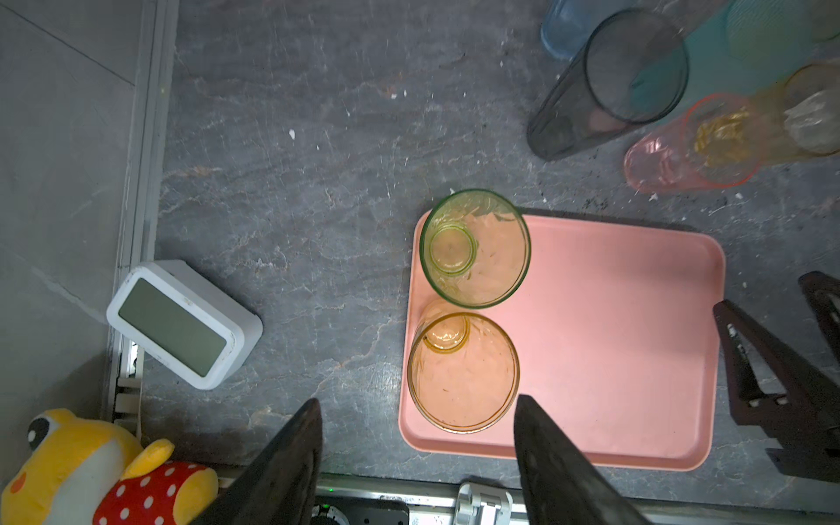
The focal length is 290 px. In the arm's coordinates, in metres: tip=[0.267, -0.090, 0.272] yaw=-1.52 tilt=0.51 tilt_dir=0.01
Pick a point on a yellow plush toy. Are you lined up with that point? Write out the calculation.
Yellow plush toy: pixel (89, 478)
Where the gripper would land: (411, 304)
Error right in the image ≈ -0.311 m
Error up in the image ≈ -0.147 m
Image right, in the arm's axes = (cos(yaw), sin(yaw)) = (cos(-1.52), sin(-1.52)) = (0.051, -0.999)
Image up, in the arm's axes = (-sin(yaw), cos(yaw)) = (0.999, 0.051)
Move = error right × image right + error up × image up = -0.311 × (0.051, -0.999) + (-0.147) × (0.999, 0.051) = (-0.163, 0.303) m
Goal = tip + move = (0.267, -0.090) + (-0.163, 0.303) = (0.104, 0.213) m
Length of the move = √((-0.163)² + 0.303²) = 0.344 m
Lined up (within 0.02 m)? 0.344 ≥ 0.02, so no
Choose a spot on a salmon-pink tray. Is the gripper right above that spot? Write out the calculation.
Salmon-pink tray: pixel (608, 321)
Where the gripper would land: (411, 304)
Error right in the image ≈ 0.244 m
Error up in the image ≈ -0.021 m
Image right, in the arm's axes = (cos(yaw), sin(yaw)) = (cos(-1.52), sin(-1.52)) = (0.051, -0.999)
Image up, in the arm's axes = (-sin(yaw), cos(yaw)) = (0.999, 0.051)
Move = error right × image right + error up × image up = 0.244 × (0.051, -0.999) + (-0.021) × (0.999, 0.051) = (-0.009, -0.245) m
Goal = tip + move = (0.267, -0.090) + (-0.009, -0.245) = (0.258, -0.335) m
Length of the move = √((-0.009)² + (-0.245)²) = 0.245 m
Lined up (within 0.02 m)? 0.245 ≥ 0.02, so no
